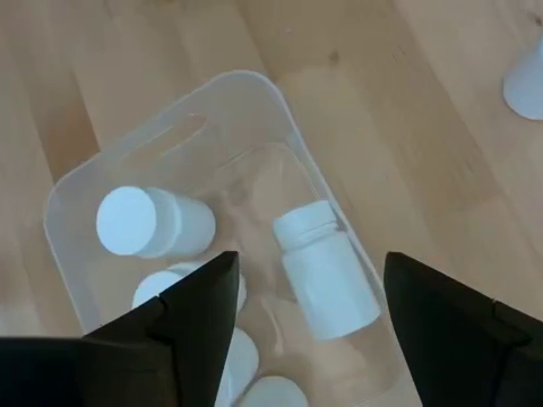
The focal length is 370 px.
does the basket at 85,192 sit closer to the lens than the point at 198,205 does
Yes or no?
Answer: Yes
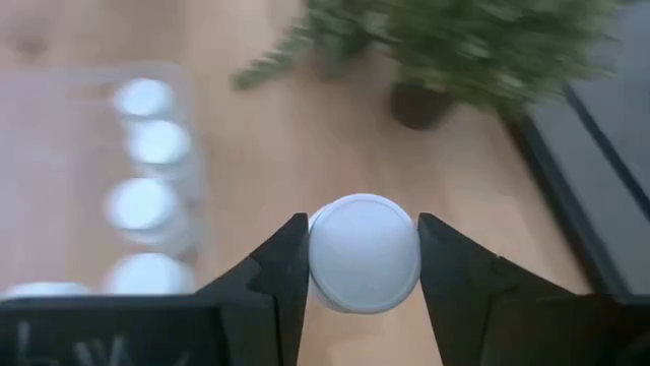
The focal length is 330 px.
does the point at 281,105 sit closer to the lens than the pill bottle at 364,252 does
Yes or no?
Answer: No
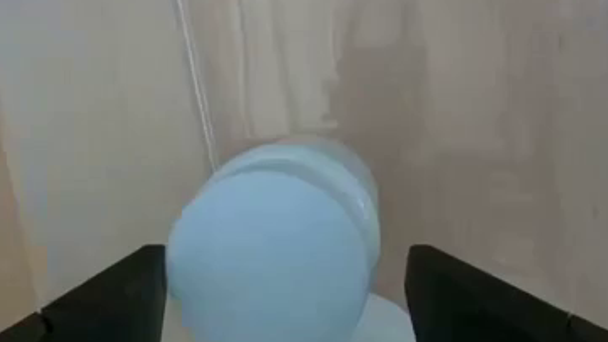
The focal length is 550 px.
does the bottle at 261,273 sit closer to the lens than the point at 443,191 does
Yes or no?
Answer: Yes
